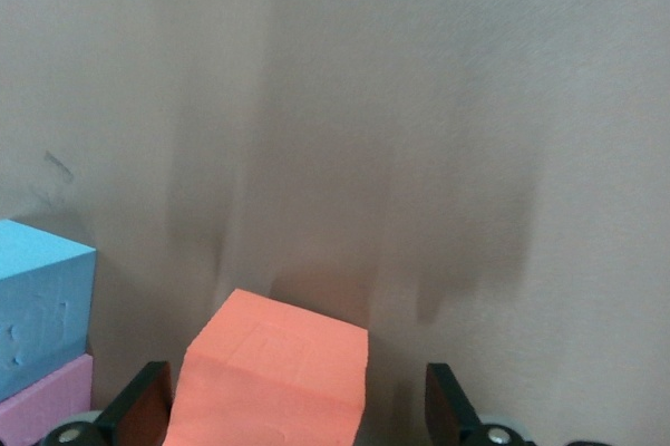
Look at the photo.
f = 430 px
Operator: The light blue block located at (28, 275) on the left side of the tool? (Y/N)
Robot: Y.
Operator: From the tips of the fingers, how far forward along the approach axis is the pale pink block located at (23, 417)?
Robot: 3.0 cm.
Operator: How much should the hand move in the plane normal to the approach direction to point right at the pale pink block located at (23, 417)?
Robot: Left by 12.9 cm and down by 3.0 cm.
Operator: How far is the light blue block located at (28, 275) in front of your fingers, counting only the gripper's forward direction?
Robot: 2.4 cm.
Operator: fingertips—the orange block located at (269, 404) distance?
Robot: 3.3 cm.
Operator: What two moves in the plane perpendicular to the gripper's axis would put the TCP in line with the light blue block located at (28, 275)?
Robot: Left by 11.8 cm and up by 3.8 cm.
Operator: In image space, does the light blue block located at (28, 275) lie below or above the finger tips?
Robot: Above.
